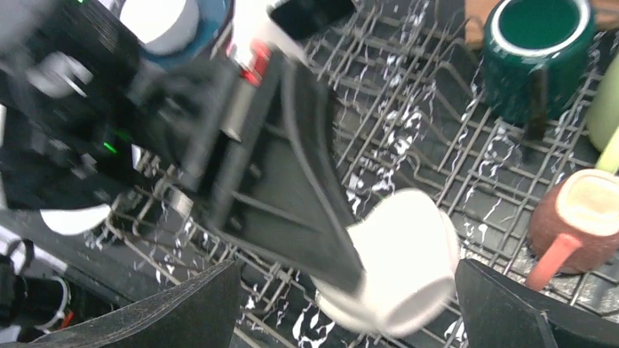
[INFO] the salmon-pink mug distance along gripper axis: 78 millimeters
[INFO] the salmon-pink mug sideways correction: right by 153 millimeters
